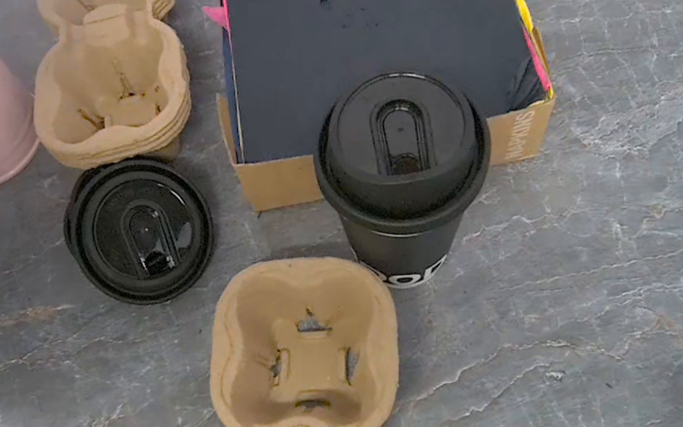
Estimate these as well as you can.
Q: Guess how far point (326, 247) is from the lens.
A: The camera sees point (326, 247) at a depth of 40.1 cm.
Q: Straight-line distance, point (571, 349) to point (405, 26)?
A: The real-world distance between point (571, 349) and point (405, 26) is approximately 22.9 cm.
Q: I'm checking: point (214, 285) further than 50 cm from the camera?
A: nope
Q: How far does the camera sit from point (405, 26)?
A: Seen from the camera, point (405, 26) lies at a depth of 41.3 cm.
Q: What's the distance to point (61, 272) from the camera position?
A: The distance from the camera to point (61, 272) is 41.0 cm.
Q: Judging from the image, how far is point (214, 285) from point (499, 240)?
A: The direct distance between point (214, 285) and point (499, 240) works out to 19.6 cm.
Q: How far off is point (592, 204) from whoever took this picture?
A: Along the camera's viewing axis, point (592, 204) is 39.8 cm out.
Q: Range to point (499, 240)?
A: Point (499, 240) appears at a camera distance of 39.1 cm.
